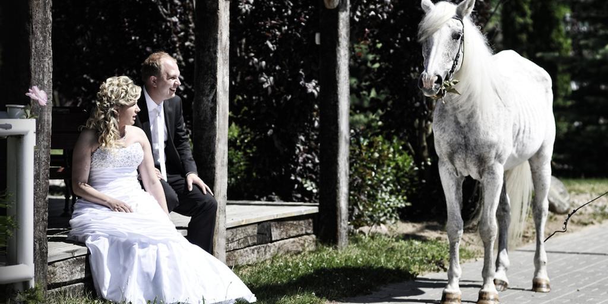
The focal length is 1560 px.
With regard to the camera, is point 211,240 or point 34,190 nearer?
point 34,190

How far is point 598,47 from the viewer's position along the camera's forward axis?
3478 centimetres

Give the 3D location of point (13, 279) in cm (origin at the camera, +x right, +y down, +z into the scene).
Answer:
(-168, 74, 905)

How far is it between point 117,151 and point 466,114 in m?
2.69

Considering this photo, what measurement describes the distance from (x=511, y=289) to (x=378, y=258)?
196 cm

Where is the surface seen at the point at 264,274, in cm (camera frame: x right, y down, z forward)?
(-33, 102, 1301)

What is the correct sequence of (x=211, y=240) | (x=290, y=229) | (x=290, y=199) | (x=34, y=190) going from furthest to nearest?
(x=290, y=199) > (x=290, y=229) > (x=211, y=240) > (x=34, y=190)

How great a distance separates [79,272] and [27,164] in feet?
4.94

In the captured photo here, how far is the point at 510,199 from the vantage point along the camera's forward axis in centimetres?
1448

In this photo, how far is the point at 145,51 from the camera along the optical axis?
2011cm

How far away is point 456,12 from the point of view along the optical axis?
11.4m

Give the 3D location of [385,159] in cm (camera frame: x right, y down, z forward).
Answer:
(99, 9, 1903)

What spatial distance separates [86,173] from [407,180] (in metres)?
9.97

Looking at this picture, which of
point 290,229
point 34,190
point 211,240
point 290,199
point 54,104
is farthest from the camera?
point 54,104

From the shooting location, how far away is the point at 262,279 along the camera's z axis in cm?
1255

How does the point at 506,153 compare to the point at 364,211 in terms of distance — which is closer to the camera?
the point at 506,153

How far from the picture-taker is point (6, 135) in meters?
8.88

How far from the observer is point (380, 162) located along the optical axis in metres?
19.0

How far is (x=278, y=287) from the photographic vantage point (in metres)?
12.1

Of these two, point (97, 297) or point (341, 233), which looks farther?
point (341, 233)

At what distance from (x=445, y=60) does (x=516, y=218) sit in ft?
13.0

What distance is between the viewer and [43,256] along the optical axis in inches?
376

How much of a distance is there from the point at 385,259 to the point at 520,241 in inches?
118
